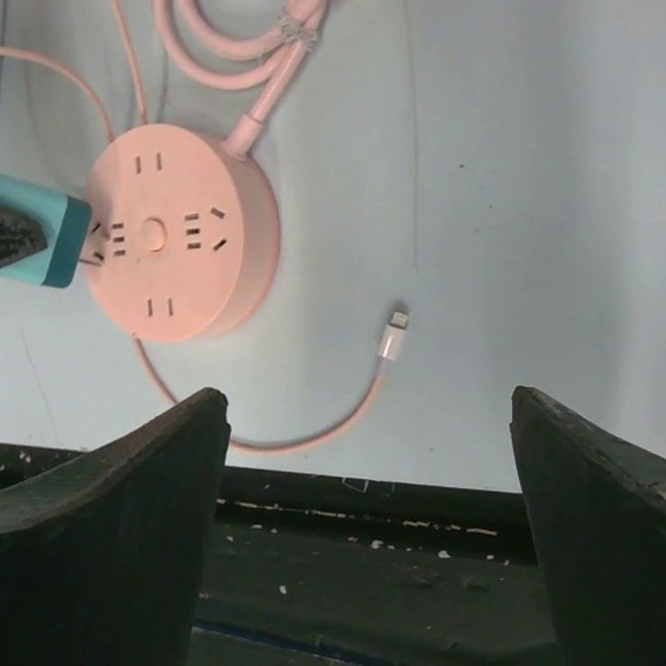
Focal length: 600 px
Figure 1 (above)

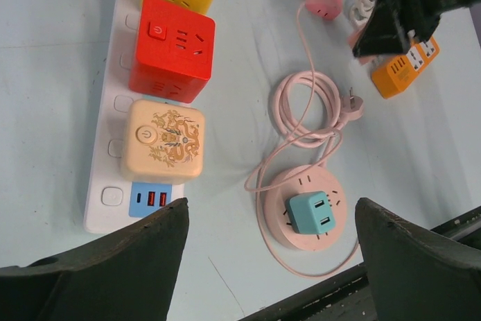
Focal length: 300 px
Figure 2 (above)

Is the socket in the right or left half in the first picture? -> left
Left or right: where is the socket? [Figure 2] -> right
